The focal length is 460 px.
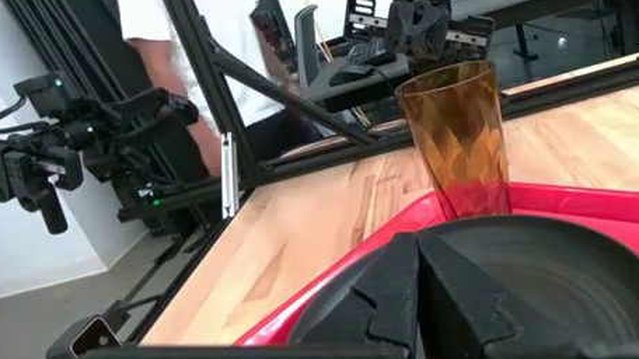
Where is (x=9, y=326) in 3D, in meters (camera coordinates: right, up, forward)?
(-1.664, -0.791, 2.668)

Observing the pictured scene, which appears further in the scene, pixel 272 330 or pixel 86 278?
pixel 86 278

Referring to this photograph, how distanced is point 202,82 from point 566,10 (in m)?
0.830

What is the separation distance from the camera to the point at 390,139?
75.8cm

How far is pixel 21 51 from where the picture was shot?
276.3 centimetres

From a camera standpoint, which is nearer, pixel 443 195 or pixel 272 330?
pixel 272 330

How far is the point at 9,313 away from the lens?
283.4 centimetres

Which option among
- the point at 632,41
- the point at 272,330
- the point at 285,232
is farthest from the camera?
the point at 632,41

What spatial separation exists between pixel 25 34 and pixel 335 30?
182.2 cm

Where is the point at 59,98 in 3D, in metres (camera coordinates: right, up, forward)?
(-0.413, 0.130, 0.776)

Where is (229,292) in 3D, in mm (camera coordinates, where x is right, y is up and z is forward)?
(-98, -125, 520)

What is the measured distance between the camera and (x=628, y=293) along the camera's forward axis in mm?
276

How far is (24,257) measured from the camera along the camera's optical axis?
291.4 cm

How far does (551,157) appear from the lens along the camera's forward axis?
20.98 inches

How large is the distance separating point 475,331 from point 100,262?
121.90 inches

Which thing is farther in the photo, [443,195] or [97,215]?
[97,215]

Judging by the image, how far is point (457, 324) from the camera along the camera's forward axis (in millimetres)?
67

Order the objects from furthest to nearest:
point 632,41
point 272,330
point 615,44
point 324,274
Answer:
point 615,44
point 632,41
point 324,274
point 272,330

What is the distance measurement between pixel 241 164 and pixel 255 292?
35.2cm

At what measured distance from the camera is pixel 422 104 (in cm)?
40.2

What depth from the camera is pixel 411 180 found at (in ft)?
2.039

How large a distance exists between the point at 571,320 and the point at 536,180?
23.5 centimetres

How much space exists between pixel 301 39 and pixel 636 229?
1926 mm
